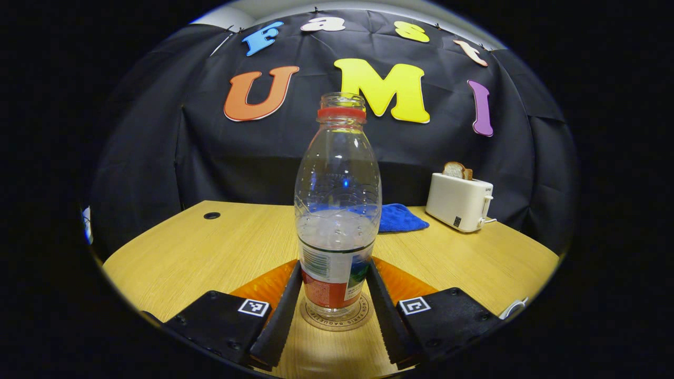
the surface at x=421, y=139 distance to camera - 477 mm
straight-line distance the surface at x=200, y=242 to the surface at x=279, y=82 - 599 mm
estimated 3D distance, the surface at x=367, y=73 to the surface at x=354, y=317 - 677 mm
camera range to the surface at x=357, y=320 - 124 mm
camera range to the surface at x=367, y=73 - 425 mm
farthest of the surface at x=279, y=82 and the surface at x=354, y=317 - the surface at x=279, y=82
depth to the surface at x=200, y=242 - 250 mm
